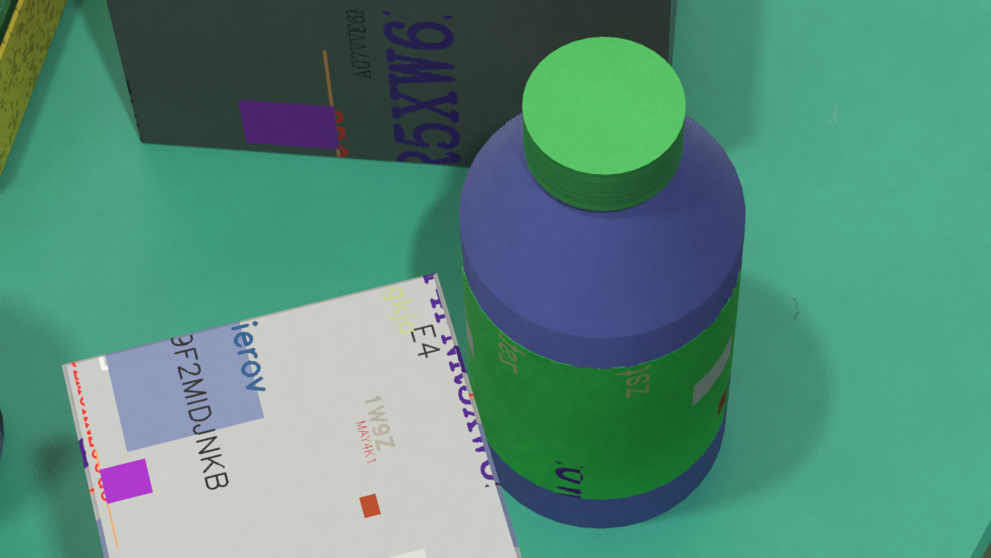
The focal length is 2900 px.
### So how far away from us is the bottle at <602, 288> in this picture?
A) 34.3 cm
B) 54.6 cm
B)

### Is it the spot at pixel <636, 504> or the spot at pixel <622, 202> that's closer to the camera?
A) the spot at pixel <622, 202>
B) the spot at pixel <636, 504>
A)

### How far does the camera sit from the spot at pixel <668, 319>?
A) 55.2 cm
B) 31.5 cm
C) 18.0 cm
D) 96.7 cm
A)

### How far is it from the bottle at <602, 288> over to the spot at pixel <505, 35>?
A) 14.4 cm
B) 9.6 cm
B)

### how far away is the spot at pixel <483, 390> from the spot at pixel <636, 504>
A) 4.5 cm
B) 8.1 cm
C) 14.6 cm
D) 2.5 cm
A)

